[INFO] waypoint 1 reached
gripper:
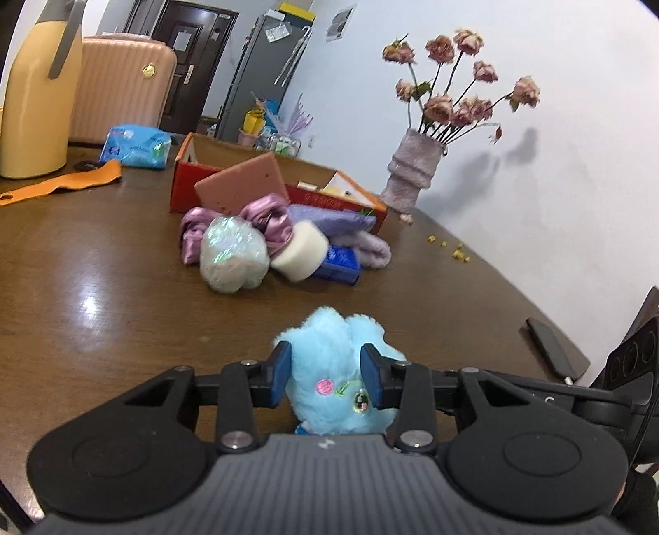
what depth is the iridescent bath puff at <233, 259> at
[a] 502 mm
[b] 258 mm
b
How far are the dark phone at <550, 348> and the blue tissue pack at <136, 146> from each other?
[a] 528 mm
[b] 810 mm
b
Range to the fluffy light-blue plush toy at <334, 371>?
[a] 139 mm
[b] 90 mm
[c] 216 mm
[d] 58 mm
a
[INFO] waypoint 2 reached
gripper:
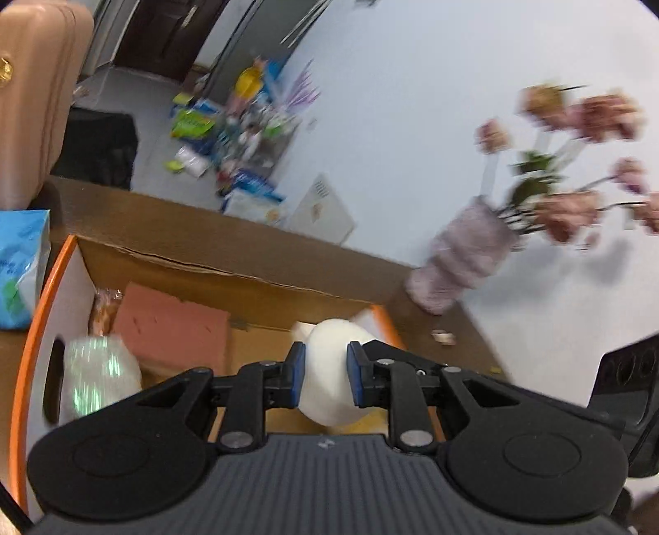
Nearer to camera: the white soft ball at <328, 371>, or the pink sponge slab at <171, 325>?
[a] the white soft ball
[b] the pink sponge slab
a
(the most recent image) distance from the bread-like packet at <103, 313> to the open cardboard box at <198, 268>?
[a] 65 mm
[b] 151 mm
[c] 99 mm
c
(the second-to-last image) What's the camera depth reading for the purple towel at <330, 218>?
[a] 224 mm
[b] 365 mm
b
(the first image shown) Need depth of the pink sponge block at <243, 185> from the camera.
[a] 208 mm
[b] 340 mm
b
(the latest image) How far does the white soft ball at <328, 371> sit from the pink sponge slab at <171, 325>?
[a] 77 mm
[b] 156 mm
b
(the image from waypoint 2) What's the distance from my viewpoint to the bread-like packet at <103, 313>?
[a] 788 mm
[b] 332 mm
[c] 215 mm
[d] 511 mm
c
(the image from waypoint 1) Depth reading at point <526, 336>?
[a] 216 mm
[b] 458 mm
b
